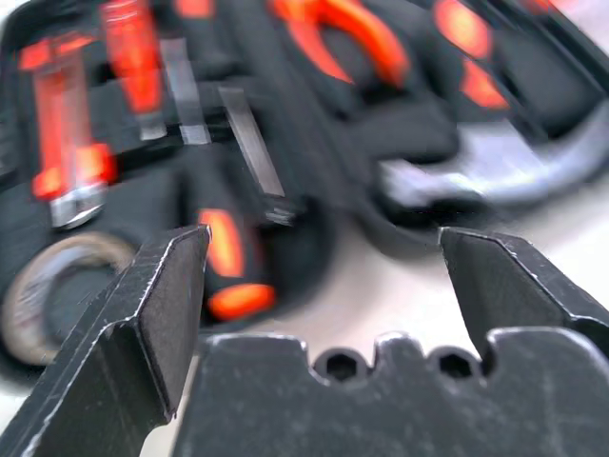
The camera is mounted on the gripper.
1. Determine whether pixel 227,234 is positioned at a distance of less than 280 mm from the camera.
yes
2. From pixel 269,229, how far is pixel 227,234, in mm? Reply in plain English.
Approximately 19 mm.
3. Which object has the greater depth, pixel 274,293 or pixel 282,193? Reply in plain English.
Pixel 282,193 is further.
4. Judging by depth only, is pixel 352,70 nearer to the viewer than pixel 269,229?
no
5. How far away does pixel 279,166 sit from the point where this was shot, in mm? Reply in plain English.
It's roughly 167 mm from the lens.
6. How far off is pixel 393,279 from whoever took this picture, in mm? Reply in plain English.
The camera is 157 mm from pixel 393,279.
